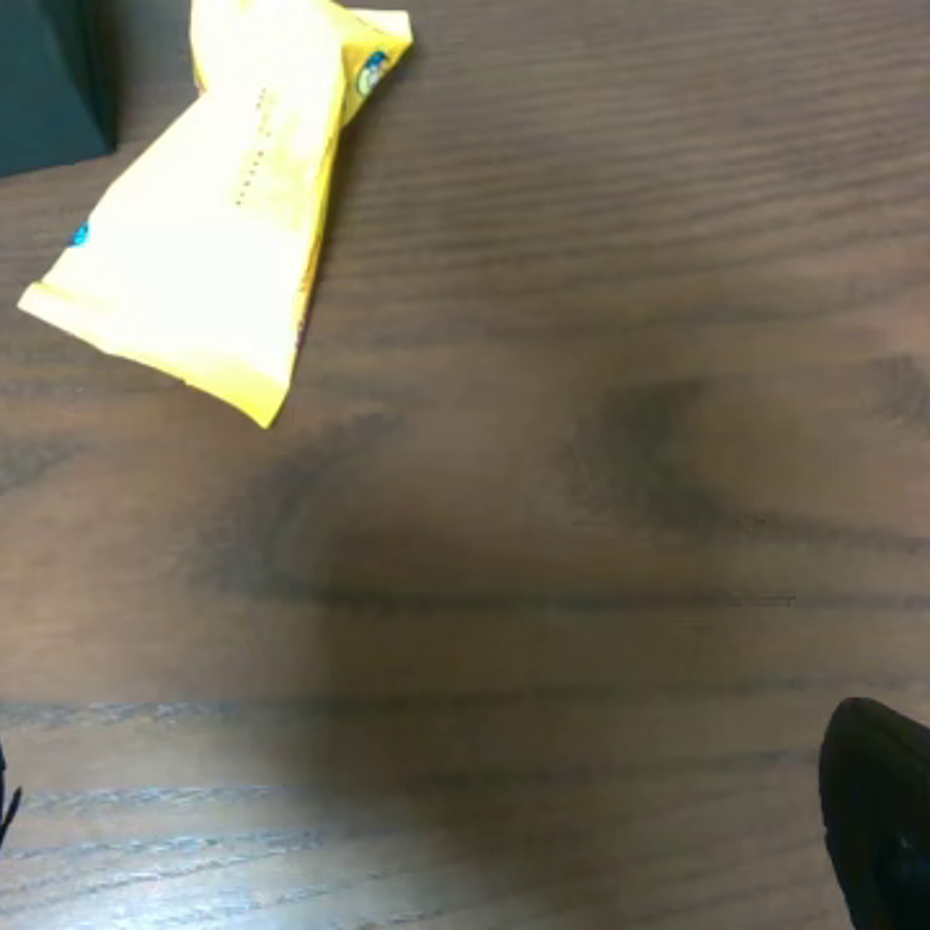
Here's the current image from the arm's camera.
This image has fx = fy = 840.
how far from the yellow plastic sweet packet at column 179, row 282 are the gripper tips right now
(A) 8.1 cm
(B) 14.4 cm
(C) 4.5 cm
(B) 14.4 cm
